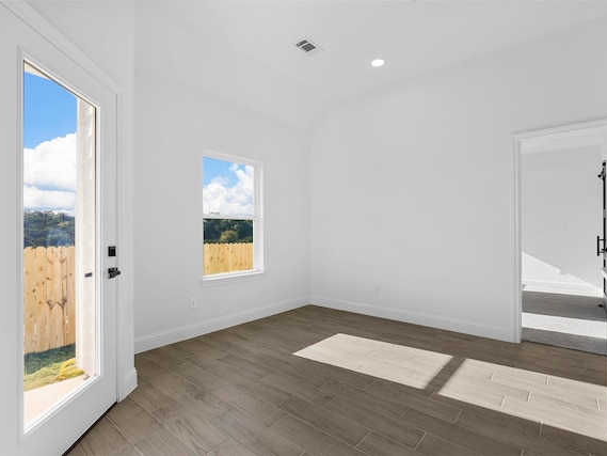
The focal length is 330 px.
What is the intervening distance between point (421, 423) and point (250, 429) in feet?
3.58

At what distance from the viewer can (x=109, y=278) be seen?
2.26m

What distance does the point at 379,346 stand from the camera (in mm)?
3440

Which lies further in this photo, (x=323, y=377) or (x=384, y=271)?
(x=384, y=271)

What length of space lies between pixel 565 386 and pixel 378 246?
2552 millimetres

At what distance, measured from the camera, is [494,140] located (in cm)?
364

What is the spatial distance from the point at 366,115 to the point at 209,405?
4.06 m

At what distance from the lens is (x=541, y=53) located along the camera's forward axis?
3.33 metres

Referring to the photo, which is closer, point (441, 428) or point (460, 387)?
point (441, 428)

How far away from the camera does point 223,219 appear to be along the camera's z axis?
432 cm

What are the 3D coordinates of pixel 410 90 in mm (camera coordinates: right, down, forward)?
(1415, -1819, 4265)

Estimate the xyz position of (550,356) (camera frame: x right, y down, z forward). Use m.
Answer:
(2.41, 1.25, 3.10)

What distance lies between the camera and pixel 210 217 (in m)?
4.12

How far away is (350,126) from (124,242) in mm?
3590

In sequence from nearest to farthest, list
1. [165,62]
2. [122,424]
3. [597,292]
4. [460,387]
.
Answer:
1. [122,424]
2. [460,387]
3. [165,62]
4. [597,292]

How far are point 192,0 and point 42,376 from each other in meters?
2.90

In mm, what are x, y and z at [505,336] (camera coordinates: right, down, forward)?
(2223, 1198, 3518)

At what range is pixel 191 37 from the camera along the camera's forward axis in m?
3.28

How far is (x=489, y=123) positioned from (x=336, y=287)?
9.95 ft

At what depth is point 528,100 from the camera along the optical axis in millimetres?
3422

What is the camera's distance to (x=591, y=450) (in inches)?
69.4

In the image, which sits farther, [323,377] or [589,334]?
[589,334]

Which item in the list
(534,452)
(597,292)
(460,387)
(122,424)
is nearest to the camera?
(534,452)
